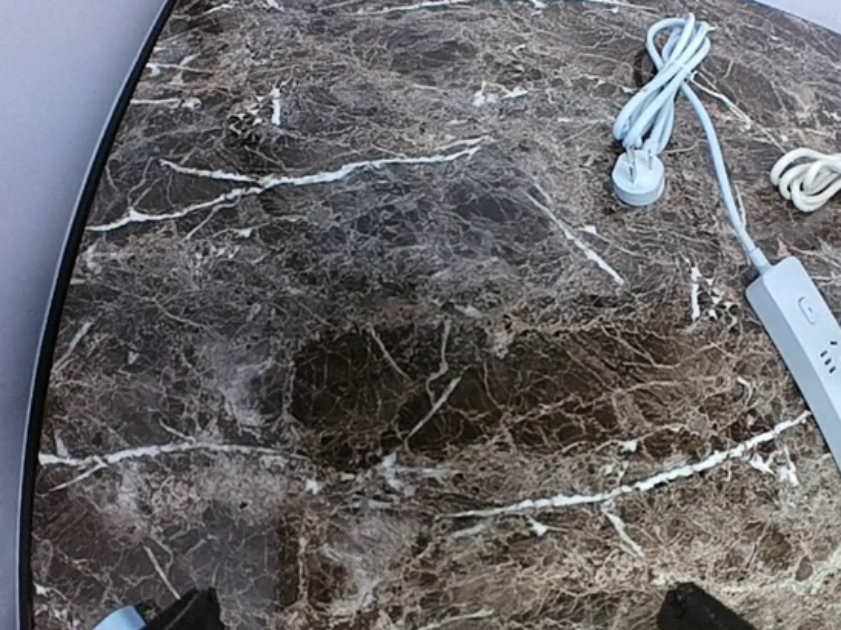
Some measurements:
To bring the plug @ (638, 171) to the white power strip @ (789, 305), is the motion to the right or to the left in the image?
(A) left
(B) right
B
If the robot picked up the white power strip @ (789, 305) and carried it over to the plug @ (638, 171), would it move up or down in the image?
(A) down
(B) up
B
